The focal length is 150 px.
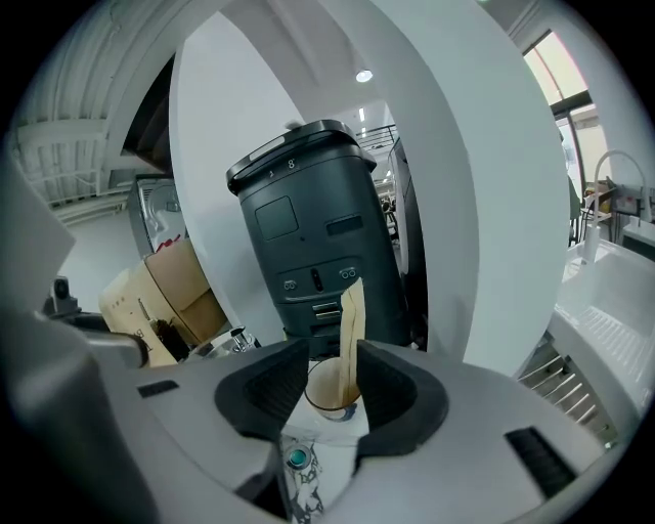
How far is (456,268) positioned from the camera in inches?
7.82

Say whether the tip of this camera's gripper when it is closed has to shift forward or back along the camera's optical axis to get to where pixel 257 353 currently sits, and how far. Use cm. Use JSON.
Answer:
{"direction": "back", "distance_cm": 3.5}

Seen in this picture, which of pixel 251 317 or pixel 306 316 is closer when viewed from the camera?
pixel 306 316

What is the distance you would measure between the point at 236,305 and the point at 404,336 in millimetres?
766

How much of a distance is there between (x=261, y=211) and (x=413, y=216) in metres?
0.650

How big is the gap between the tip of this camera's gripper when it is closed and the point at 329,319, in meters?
0.512

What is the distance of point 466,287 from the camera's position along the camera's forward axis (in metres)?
0.174

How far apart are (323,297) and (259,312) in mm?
428

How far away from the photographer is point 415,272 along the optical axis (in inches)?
30.22

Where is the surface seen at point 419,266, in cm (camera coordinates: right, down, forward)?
(44.7, 1.9, 70.8)

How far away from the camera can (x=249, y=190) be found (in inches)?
19.67

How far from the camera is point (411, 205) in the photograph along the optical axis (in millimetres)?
637

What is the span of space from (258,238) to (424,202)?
546mm

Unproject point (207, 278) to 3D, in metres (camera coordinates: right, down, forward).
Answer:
(-0.556, 0.073, 0.592)

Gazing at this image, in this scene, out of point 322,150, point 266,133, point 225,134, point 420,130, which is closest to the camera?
point 420,130

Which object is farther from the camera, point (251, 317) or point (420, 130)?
point (251, 317)

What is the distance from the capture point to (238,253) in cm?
70.6

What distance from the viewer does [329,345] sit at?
0.632 m

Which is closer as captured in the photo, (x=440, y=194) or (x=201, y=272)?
(x=440, y=194)

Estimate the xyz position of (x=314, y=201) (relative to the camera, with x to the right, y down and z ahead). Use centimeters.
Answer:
(-4.7, -19.4, 46.3)

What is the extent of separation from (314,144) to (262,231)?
345 millimetres

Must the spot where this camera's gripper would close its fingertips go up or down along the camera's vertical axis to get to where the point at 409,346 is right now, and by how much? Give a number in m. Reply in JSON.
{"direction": "down", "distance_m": 0.329}

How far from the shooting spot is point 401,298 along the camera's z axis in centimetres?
57.5

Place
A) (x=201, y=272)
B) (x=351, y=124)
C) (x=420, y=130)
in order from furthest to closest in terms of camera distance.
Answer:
(x=351, y=124) > (x=201, y=272) > (x=420, y=130)

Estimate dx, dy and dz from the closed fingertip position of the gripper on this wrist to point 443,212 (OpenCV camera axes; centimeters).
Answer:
(18.7, -13.3, 9.8)

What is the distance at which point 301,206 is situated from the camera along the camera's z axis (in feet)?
1.552

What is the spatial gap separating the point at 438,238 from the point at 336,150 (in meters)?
0.389
